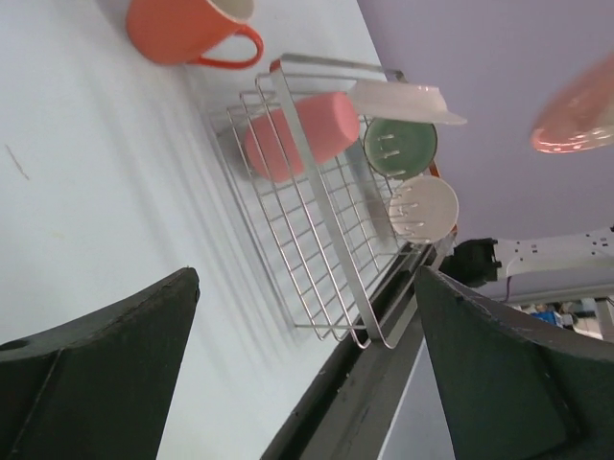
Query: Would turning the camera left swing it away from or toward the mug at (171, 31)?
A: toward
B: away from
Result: A
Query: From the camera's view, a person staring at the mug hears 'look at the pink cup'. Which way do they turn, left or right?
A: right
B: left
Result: A
